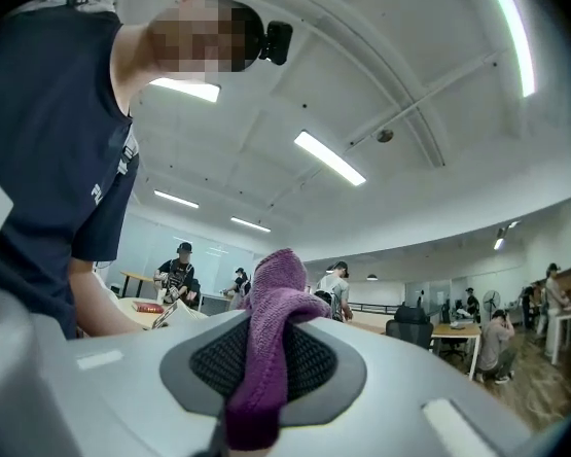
**What's the distance from my viewpoint to the purple cloth at [272, 327]?
[a] 8 centimeters [b] 1 centimeter [c] 2 centimeters [d] 4 centimeters**
[a]

**Is the spot at pixel [350, 207] at a shallower depth than the spot at pixel [342, 101]?
[a] Yes [b] No**
[b]

**Is the spot at pixel [343, 146] or the spot at pixel [323, 256] the nearer one?
[a] the spot at pixel [323, 256] [b] the spot at pixel [343, 146]**
[b]

**I need the actual distance from the purple cloth at [272, 327] to the spot at pixel [342, 101], not the on-screen one.
[a] 388 centimeters [b] 269 centimeters**
[b]

